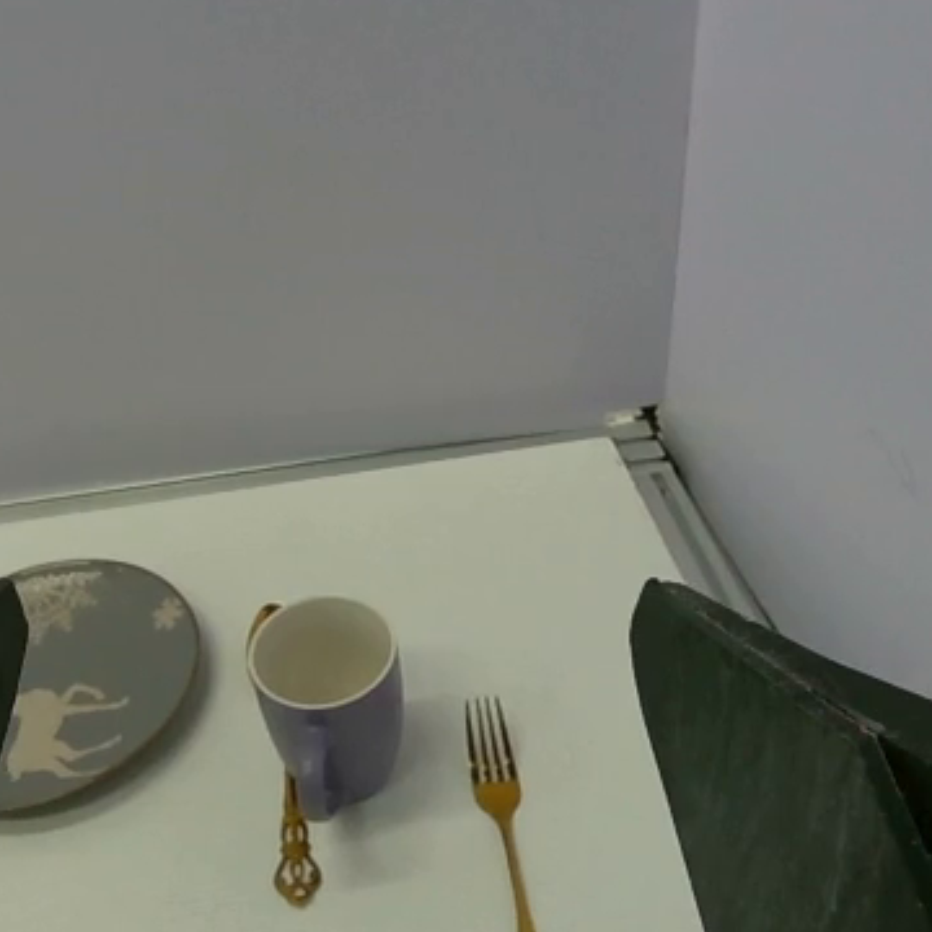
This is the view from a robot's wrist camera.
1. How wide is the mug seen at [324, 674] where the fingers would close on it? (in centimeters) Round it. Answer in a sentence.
In reality, the mug seen at [324, 674] is 7 centimeters wide.
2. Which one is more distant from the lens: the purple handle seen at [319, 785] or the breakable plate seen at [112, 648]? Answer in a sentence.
Comparing the purple handle seen at [319, 785] with the breakable plate seen at [112, 648], the object at greater depth is the breakable plate.
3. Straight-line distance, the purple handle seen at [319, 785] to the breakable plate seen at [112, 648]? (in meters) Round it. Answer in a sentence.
The actual distance between the purple handle seen at [319, 785] and the breakable plate seen at [112, 648] is close to 0.23 meters.
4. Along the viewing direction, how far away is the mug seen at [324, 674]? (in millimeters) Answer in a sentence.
From the viewpoint of this photo, the mug seen at [324, 674] is 575 millimeters away.
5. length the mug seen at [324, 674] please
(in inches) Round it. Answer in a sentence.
Taking its longest dimension, the mug seen at [324, 674] measures about 5 inches.
